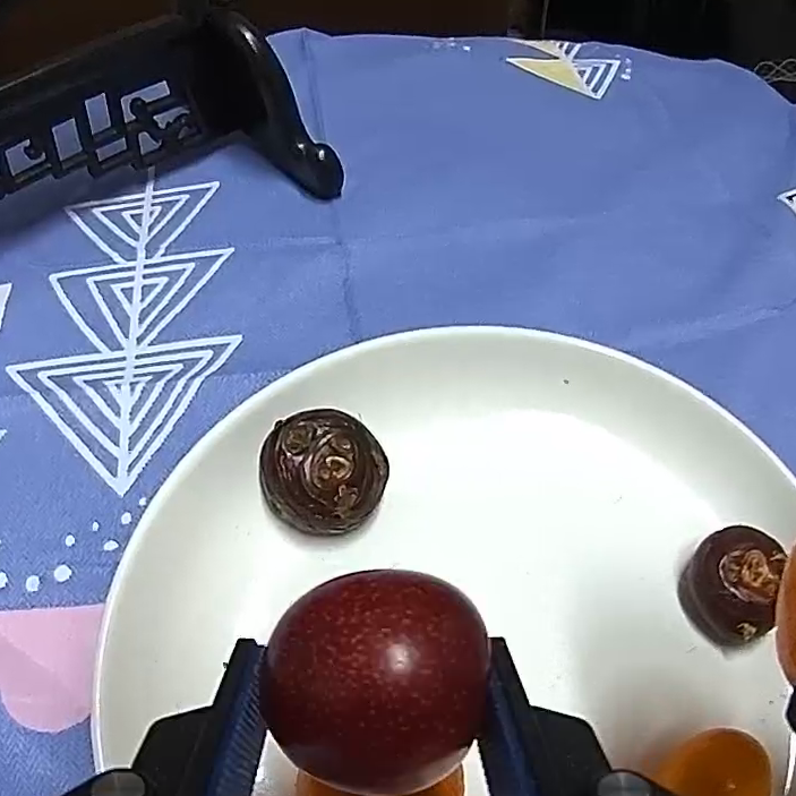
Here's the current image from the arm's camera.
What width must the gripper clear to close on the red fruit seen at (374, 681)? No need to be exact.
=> Approximately 0.03 metres
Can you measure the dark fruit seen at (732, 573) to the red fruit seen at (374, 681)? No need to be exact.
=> Approximately 0.17 metres
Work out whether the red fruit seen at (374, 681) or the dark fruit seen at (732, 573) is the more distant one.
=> The dark fruit
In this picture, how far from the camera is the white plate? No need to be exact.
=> Approximately 0.25 metres
